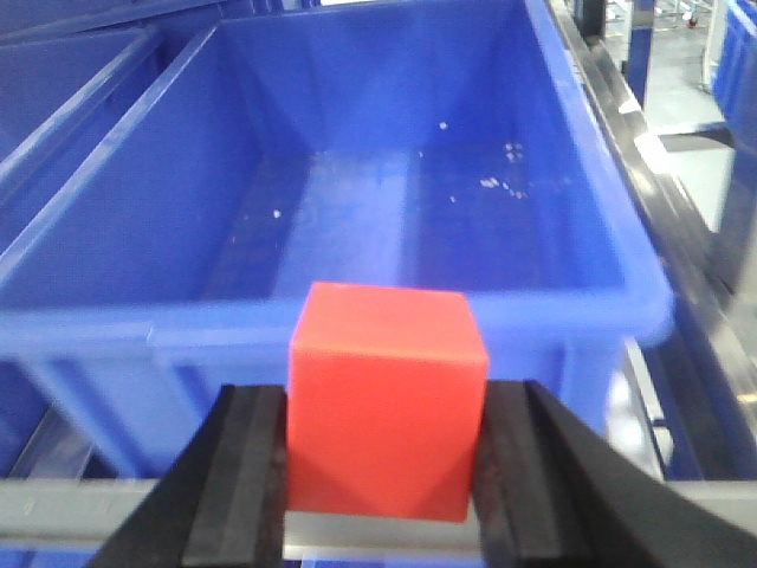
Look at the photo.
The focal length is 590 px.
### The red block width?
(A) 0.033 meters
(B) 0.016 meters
A

